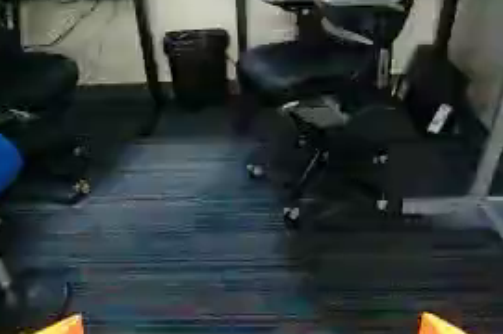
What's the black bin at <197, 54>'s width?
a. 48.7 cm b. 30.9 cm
b
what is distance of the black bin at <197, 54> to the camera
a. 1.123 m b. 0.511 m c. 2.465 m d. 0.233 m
c
